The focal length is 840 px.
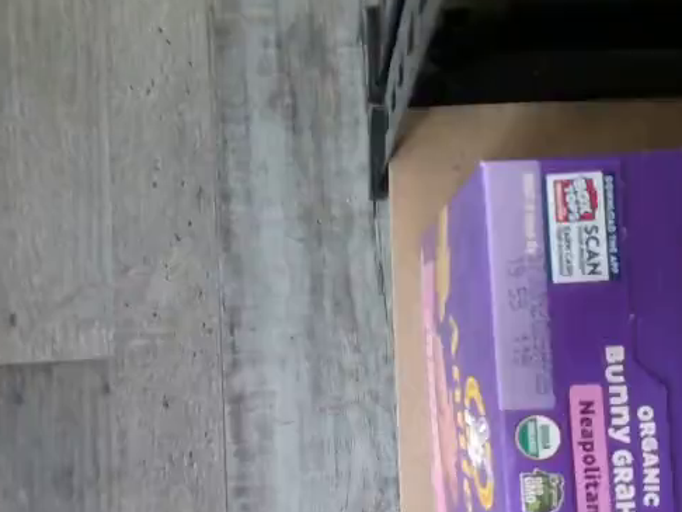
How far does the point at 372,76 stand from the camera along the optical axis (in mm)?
466

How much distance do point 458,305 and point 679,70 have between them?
175mm

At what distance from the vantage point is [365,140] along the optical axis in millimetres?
474

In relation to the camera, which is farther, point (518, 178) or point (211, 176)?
point (211, 176)

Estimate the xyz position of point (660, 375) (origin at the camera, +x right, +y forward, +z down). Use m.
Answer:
(0.071, 0.189, 0.027)

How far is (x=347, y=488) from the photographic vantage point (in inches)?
17.84

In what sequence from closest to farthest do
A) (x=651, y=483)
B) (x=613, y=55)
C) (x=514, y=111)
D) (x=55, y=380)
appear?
(x=651, y=483) < (x=613, y=55) < (x=514, y=111) < (x=55, y=380)

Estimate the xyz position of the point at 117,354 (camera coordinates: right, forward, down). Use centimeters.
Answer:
(-12.1, 45.7, 5.3)

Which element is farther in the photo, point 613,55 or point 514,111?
point 514,111

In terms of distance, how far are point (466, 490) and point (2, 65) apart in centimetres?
36.0

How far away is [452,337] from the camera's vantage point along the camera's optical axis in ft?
0.824

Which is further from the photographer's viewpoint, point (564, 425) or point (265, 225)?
point (265, 225)

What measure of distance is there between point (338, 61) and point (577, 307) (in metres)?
0.317

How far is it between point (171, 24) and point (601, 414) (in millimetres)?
365

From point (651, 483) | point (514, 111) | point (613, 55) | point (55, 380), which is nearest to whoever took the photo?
point (651, 483)

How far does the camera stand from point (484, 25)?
0.332 meters

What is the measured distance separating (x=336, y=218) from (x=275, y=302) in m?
0.057

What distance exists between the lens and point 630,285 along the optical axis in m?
0.190

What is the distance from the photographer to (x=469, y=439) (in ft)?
0.757

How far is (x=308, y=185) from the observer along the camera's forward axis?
470 millimetres

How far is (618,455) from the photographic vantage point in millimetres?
186

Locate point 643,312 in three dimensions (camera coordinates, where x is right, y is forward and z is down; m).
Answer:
(0.068, 0.190, 0.013)

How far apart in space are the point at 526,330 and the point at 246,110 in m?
0.314
